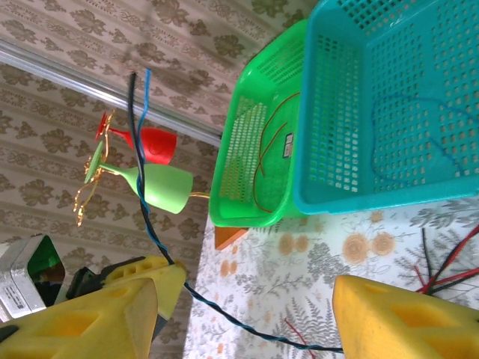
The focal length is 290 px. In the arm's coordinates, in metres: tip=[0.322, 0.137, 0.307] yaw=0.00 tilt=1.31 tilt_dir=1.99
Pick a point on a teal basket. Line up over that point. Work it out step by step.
Teal basket: at (388, 136)
Going straight down, the gripper lands: right of the image
Gap right in the image ≈ -0.050 m
Gap up in the image ≈ 0.263 m
Image right, in the arm's axes = (cos(yaw), sin(yaw)) = (cos(0.00), sin(0.00)) = (1.000, 0.000)
Image up, in the arm's axes = (-sin(yaw), cos(yaw)) = (0.000, 1.000)
Move = gap right * image right + gap up * image up = -0.050 * (1.000, 0.000) + 0.263 * (0.000, 1.000) = (-0.050, 0.263) m
New position = tip + move = (0.322, 0.137) + (-0.050, 0.263) = (0.272, 0.400) m
Length of the move = sqrt((-0.050)^2 + 0.263^2) = 0.268 m
Already lined up (within 0.02 m)? 0.268 >= 0.02, so no
